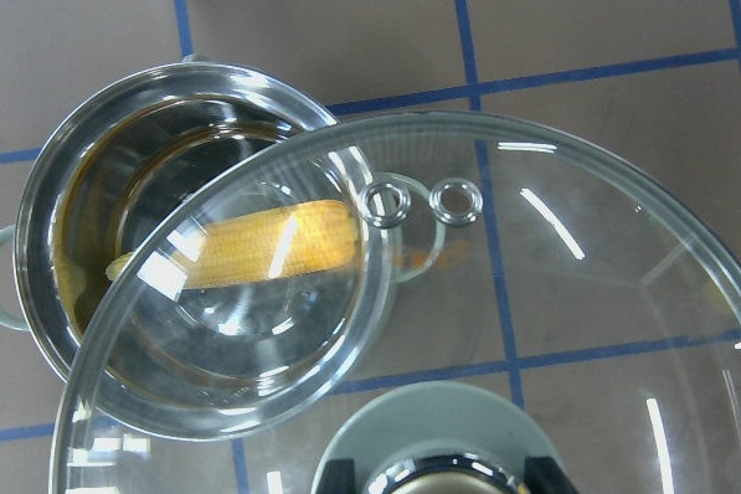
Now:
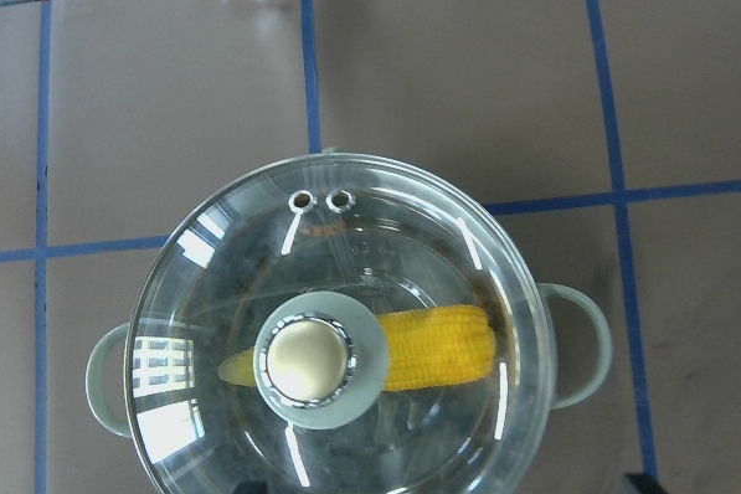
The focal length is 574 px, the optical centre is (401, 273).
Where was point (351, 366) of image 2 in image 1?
moved
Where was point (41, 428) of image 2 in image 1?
out of view
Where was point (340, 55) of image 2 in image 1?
out of view
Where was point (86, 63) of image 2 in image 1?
out of view
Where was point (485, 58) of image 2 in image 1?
out of view
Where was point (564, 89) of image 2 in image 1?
out of view
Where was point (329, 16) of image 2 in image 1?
out of view
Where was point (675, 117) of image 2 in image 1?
[522, 12]
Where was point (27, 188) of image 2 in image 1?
out of view
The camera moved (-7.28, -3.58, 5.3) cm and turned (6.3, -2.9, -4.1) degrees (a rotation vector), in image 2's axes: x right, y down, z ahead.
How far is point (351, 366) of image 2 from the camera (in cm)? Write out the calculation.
Same point in image 1: it moved, so can't triangulate
Depth by eye ~ 27.2 cm
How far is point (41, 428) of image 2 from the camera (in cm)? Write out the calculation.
Same point in image 1: out of view, so can't triangulate
Depth by eye ~ 45.0 cm
